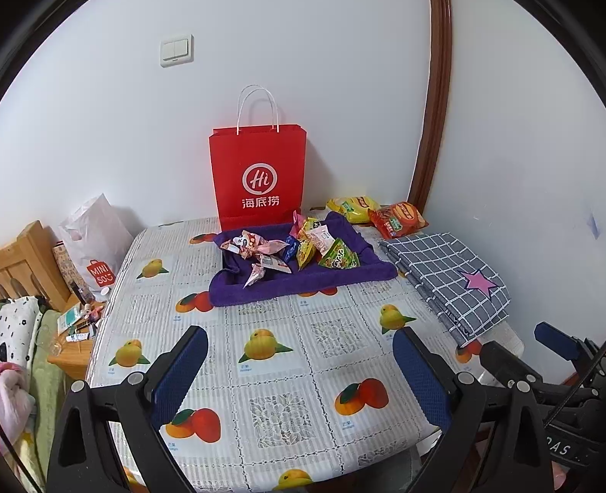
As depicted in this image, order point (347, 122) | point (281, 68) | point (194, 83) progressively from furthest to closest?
point (347, 122) → point (281, 68) → point (194, 83)

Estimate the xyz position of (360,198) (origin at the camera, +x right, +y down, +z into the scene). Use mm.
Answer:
(184, -155, 734)

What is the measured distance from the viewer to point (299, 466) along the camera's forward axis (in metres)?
0.197

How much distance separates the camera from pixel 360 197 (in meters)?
0.737

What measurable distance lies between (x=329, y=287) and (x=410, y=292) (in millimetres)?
181

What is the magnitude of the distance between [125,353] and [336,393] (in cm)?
36.7

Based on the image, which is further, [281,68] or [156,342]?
[281,68]

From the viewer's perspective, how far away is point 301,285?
0.448 meters

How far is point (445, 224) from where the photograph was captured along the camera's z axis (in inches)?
28.98

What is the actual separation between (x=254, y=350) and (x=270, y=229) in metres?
0.328

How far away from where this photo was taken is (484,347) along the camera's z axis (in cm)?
10.9

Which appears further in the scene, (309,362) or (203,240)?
(203,240)

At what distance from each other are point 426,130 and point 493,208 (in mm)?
363

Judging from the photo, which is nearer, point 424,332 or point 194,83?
point 424,332

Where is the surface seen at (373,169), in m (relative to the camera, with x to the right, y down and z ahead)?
(0.242, -0.268, 0.758)

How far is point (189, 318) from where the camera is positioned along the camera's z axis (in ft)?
1.268

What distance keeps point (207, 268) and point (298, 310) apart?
9.14 inches

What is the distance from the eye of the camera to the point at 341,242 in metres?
0.500

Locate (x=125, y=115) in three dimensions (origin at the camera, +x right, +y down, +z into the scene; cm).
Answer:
(-48.6, -37.5, 43.9)

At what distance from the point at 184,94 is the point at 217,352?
0.615 m

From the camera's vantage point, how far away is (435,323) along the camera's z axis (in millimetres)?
395

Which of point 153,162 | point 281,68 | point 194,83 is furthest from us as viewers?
point 153,162

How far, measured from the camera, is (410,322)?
0.401 metres
